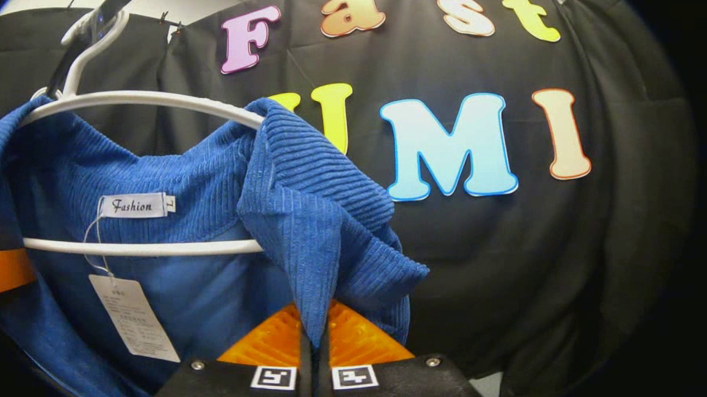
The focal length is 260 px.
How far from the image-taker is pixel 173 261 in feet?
0.371

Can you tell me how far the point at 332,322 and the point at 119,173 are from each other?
0.545 feet

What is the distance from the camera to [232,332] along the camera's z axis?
0.126 m

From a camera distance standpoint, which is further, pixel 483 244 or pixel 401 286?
pixel 483 244

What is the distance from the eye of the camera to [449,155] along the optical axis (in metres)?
0.661

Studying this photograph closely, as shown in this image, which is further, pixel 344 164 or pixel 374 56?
pixel 374 56

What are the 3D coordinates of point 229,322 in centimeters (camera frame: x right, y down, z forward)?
(-7.2, 8.8, 12.6)

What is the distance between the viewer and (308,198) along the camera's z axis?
110 millimetres

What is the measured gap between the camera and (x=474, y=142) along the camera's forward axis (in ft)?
2.103

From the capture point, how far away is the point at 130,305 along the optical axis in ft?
0.338

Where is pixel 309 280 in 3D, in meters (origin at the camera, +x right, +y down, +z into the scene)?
(-0.018, 0.040, 0.104)

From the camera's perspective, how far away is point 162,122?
820mm

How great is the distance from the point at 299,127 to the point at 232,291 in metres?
0.112

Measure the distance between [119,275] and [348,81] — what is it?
788 millimetres

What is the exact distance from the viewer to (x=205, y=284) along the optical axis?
12.2 centimetres

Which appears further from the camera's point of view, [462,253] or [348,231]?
[462,253]

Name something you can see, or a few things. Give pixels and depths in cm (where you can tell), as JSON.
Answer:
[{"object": "paper tag", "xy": [134, 316], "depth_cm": 10.5}, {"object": "white hanger", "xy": [138, 101]}, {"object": "blue ribbed garment", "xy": [201, 208], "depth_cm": 12.3}]

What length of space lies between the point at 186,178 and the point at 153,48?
134.1 cm
